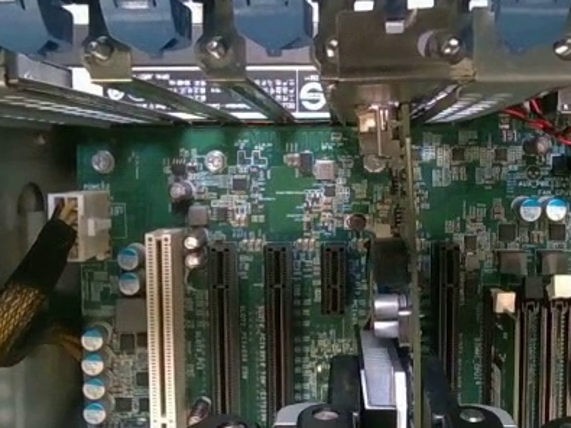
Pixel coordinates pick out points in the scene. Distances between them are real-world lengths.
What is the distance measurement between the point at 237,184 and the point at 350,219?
0.043 m

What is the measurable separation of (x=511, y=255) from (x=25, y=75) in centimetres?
16.6

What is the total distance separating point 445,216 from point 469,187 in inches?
0.54

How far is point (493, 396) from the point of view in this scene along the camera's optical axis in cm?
20.8

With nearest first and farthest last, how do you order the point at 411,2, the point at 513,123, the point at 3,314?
1. the point at 411,2
2. the point at 3,314
3. the point at 513,123

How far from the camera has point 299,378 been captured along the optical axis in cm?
21.7

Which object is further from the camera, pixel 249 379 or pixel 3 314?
pixel 249 379

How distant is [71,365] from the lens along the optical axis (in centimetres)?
22.8

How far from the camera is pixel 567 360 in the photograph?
20.3cm

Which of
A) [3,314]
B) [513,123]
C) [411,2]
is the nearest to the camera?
[411,2]

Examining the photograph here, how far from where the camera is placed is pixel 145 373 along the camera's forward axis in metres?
0.221

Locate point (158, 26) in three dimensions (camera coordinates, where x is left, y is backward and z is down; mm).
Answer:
(20, -90, -29)

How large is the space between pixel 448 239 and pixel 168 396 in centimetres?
11.6

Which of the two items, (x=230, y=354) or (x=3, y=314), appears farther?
(x=230, y=354)

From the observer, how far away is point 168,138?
0.214 m

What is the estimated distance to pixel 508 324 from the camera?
204 mm

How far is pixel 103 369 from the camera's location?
21.9cm

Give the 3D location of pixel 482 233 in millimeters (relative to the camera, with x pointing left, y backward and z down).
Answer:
(-73, -205, 7)

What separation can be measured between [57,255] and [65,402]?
0.272 ft

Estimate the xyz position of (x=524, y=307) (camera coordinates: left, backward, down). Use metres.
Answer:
(-0.086, -0.198, 0.034)

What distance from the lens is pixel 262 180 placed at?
0.695 ft

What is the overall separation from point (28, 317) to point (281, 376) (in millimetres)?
95

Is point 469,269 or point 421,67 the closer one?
point 421,67
